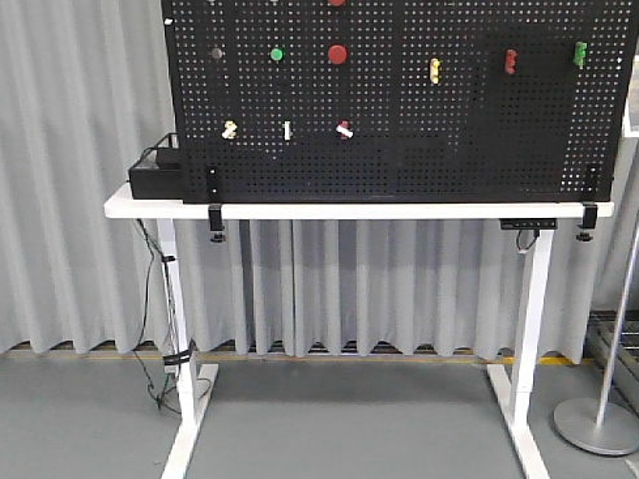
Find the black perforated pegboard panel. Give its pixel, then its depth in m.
(297, 97), 1.373 m
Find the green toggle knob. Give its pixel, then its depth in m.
(580, 47), 1.339 m
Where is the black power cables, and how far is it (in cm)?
(174, 347), 190.9 cm
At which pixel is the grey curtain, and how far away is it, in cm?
(38, 105), 209.8 cm
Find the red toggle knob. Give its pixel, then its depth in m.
(511, 55), 1.348 m
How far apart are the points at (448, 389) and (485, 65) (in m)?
1.225
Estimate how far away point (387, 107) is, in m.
1.414
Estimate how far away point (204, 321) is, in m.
2.389
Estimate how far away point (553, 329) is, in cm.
244.2
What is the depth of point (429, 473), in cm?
192.1
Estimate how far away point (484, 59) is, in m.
1.366
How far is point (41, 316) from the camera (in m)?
2.443
